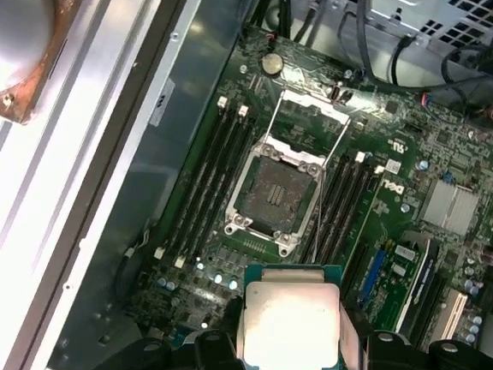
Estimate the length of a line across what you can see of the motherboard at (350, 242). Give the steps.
Actual span ~ 30.7 cm
Opposite edges: (181, 172), (477, 296)
Span in the image = sqrt((477 - 181)**2 + (296 - 172)**2) = 321 px
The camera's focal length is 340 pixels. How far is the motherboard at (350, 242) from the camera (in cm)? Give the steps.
Distance = focal length * actual span / span in the image = 340 * 30.7 / 321 = 32.5 cm
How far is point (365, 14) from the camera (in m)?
0.259
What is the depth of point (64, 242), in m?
0.168
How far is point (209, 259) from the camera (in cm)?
32.0
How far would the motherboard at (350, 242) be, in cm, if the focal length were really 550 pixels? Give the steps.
Distance = focal length * actual span / span in the image = 550 * 30.7 / 321 = 52.6 cm
